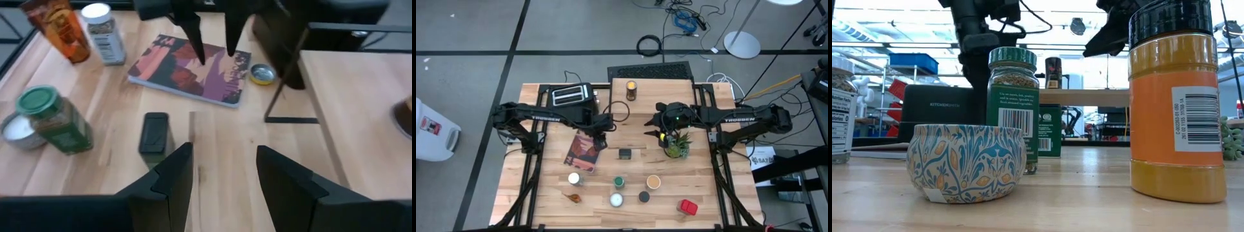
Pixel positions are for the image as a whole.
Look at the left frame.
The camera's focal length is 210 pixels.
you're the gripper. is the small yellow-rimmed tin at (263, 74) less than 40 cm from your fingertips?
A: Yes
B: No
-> A: Yes
